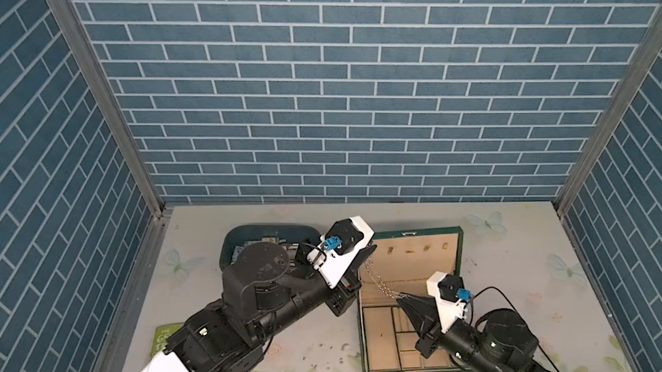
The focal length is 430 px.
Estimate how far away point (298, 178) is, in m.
1.20
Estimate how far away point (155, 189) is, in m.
1.22
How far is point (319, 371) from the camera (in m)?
0.92
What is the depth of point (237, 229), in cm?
108.8
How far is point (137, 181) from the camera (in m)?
1.17
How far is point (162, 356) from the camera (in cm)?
45.7
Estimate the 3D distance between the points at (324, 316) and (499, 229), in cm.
55.3
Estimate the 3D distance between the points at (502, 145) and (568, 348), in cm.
52.3
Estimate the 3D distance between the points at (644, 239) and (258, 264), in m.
0.90
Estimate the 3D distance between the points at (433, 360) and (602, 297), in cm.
52.8
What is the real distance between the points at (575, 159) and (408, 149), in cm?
45.7
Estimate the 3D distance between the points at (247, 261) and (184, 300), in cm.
66.4
